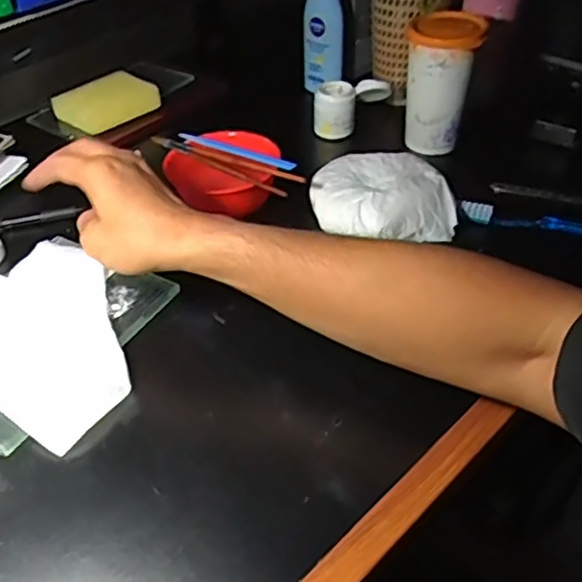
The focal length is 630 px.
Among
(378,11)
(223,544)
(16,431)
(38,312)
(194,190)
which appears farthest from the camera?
(378,11)

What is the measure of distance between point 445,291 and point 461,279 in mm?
11

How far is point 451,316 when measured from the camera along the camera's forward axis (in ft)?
1.23

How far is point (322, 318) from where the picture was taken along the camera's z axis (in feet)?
1.38

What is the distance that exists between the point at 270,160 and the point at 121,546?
0.37m

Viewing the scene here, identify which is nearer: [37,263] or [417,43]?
[37,263]

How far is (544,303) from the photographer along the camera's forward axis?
0.36m

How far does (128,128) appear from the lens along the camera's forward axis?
0.79 m

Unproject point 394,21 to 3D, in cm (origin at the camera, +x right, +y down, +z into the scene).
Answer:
(11.4, -29.6, 72.3)

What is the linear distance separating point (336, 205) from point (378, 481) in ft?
0.86

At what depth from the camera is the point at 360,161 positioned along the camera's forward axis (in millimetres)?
634

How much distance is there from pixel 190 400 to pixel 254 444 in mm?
64

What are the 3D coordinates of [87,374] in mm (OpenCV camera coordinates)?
(-151, 62, 457)

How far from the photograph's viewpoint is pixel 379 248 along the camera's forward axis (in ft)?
1.31

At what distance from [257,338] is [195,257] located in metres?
0.10

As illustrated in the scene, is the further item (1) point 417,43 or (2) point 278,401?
(1) point 417,43

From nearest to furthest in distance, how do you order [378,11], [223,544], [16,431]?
[223,544] < [16,431] < [378,11]

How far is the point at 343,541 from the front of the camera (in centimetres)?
36.9

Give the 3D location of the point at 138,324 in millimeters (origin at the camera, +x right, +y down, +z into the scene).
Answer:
(-125, 28, 514)

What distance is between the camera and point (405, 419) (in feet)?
1.55

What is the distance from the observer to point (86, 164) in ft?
1.47

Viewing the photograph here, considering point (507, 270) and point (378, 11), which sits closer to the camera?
point (507, 270)

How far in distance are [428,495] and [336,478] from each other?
2.27 inches
